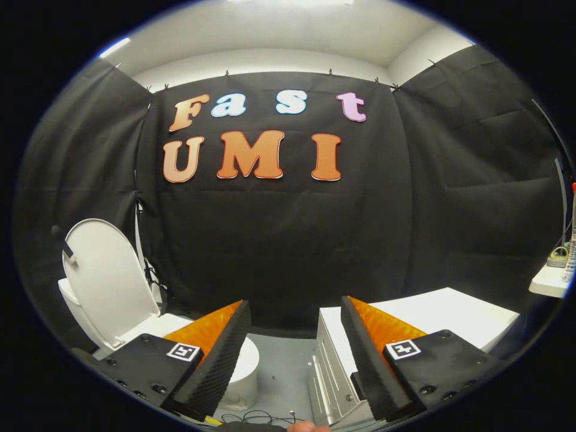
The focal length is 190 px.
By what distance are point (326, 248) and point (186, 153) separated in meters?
1.125

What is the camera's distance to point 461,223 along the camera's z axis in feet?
2.279

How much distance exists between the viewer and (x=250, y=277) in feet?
3.626

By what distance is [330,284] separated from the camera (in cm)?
105.1

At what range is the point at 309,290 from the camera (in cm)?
106.6

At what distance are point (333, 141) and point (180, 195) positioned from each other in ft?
3.362

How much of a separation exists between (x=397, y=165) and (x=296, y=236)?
2.557 feet

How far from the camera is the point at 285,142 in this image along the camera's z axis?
3.384ft

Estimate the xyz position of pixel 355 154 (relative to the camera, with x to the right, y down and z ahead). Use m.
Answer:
(0.380, -0.405, 1.004)

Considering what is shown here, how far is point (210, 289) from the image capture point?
1.164 meters

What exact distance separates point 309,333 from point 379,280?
0.633 meters

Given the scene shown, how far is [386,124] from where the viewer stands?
993 millimetres

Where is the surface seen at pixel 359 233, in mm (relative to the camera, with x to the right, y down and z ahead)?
(396, 113, 1026)

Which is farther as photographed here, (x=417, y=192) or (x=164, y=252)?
(x=164, y=252)

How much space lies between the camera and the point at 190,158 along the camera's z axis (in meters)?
1.093
